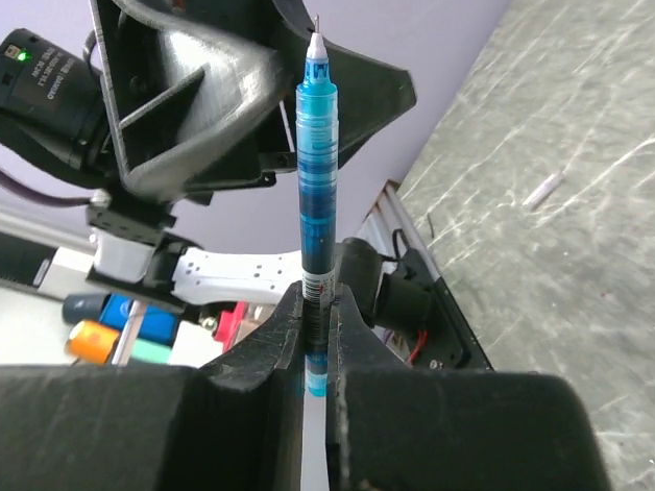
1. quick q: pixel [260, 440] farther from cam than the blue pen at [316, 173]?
No.
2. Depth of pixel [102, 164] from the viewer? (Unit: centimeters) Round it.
25cm.
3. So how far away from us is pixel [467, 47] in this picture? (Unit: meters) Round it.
0.60m.
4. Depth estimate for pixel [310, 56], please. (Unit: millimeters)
89mm.
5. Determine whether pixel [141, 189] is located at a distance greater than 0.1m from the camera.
Yes.
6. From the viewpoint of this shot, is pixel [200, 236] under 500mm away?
No.
